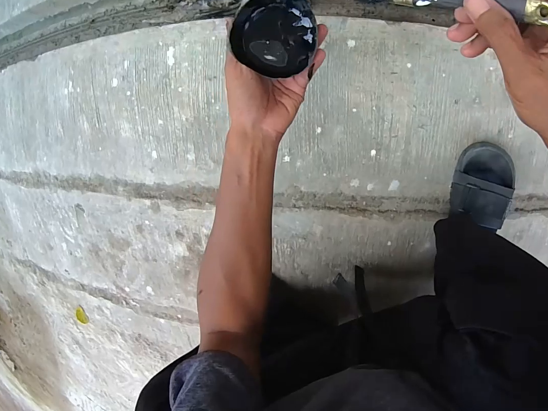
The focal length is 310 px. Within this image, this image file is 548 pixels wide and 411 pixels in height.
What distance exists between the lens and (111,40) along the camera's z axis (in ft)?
1.531

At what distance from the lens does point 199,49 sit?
17.90 inches

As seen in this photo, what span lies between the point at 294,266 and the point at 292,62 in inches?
16.04

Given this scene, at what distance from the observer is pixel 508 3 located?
111 mm

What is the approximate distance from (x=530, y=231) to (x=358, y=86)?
1.517ft

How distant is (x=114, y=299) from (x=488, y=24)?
94.6 cm

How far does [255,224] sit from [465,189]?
0.336m

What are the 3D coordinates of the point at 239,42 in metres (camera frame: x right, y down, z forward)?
(-0.041, -0.158, 0.278)

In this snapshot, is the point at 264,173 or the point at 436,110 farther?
the point at 436,110

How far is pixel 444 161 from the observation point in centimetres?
45.5

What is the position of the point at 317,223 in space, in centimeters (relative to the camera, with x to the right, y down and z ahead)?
(7.6, 3.2, 54.9)

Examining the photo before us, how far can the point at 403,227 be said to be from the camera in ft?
1.712

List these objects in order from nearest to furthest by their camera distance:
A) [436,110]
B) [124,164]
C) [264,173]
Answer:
1. [264,173]
2. [436,110]
3. [124,164]

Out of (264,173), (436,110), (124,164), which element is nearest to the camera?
(264,173)

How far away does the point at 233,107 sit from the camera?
0.296 meters

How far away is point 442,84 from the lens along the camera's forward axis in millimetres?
404

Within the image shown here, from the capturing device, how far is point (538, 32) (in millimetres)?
122

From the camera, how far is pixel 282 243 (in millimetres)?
579

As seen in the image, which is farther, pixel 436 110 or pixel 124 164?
pixel 124 164

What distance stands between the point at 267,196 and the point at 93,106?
17.80 inches

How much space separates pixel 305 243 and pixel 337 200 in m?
0.105

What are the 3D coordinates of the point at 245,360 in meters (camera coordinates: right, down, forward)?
(-0.038, 0.162, 0.298)
